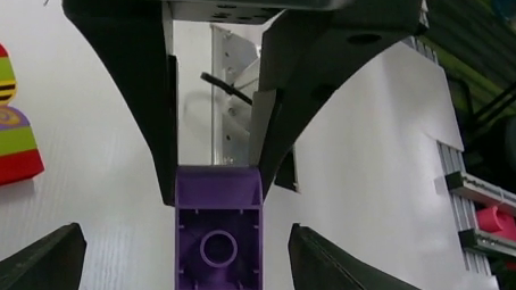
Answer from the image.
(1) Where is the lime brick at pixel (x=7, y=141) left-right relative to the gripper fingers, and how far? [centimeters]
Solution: That's 14.4 cm to the left.
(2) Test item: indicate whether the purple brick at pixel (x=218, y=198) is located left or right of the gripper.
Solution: It's right for the purple brick at pixel (x=218, y=198).
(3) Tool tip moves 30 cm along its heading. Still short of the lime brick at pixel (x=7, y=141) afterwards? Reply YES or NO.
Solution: NO
